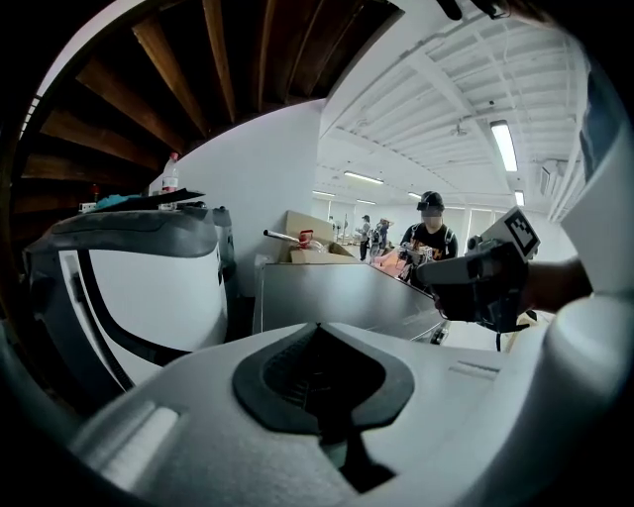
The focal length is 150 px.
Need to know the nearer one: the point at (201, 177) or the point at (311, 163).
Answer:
The point at (201, 177).
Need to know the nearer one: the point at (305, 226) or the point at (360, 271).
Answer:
The point at (360, 271).
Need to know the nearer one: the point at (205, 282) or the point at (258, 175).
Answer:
The point at (205, 282).
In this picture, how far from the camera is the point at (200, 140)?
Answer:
103.6 centimeters.
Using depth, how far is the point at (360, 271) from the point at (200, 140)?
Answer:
182.0 centimeters.
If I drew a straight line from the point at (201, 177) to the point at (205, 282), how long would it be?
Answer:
141.4 centimeters.
